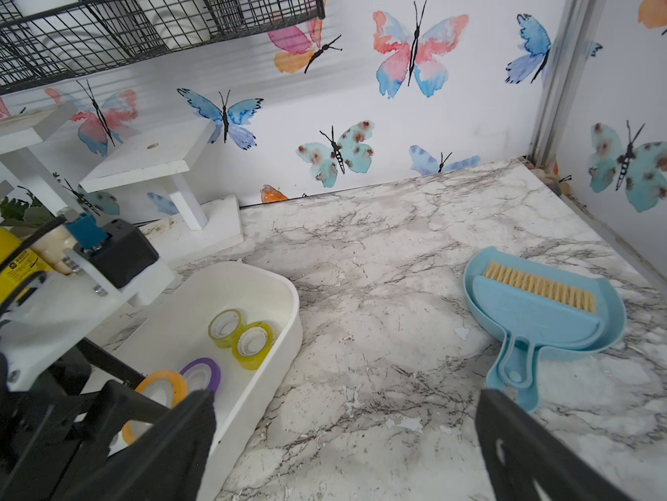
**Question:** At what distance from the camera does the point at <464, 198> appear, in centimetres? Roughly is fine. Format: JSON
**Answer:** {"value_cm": 46}

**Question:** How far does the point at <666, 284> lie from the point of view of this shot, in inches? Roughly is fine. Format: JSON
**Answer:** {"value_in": 13}

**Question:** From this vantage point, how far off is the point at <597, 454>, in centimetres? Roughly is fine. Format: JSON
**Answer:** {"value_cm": 21}

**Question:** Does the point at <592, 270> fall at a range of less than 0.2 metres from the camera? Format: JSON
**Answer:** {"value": false}

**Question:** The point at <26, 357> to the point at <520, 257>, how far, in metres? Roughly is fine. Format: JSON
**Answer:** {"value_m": 0.44}

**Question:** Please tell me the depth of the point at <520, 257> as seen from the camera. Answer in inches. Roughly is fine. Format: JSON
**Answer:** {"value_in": 14}

